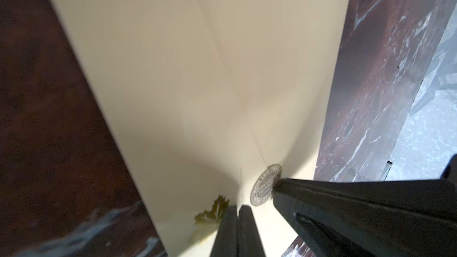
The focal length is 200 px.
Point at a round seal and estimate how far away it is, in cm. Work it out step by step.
Location: (262, 188)
Edges: (254, 205), (275, 164)
Span in the image = sqrt((275 - 254)^2 + (205 - 164)^2) = 46 px
Physical span: about 2.4 cm
Distance from the camera = focal length * physical span / span in the image = 200 * 2.4 / 46 = 10.4 cm
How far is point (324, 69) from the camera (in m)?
0.111
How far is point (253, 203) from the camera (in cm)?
11.0
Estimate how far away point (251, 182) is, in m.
0.102
